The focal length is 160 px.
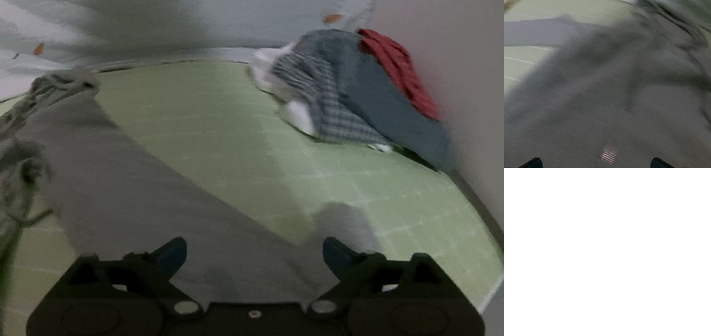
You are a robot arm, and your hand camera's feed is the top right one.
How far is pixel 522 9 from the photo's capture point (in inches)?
18.22

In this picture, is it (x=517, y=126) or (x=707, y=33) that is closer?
(x=517, y=126)

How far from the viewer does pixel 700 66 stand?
0.299 m

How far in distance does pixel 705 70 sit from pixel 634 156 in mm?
234

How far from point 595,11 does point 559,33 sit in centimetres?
14.7

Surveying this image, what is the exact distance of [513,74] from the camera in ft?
0.868

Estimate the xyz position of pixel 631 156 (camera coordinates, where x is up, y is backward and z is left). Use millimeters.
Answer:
(-90, -190, -32)

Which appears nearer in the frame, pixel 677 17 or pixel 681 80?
pixel 681 80

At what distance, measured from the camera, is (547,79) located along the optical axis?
26.2cm

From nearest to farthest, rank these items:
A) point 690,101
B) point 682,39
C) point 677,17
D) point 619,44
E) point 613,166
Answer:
point 613,166
point 690,101
point 619,44
point 682,39
point 677,17

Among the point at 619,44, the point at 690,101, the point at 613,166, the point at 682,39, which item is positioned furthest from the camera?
the point at 682,39

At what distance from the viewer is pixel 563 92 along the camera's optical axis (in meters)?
0.245

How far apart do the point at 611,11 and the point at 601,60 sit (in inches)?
9.18

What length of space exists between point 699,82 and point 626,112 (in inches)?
6.46

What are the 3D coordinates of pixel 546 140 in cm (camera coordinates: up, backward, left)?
(-7.2, -19.4, 8.0)

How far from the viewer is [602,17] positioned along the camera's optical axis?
0.417 meters

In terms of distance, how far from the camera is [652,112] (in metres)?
0.232

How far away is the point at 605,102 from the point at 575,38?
0.176 meters

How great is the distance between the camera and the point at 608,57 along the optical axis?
0.994 feet

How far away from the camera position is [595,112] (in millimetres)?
228

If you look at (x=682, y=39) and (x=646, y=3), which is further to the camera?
(x=646, y=3)

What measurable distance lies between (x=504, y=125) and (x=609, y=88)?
0.173 metres

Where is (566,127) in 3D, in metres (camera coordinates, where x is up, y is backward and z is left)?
(-0.058, -0.209, 0.056)
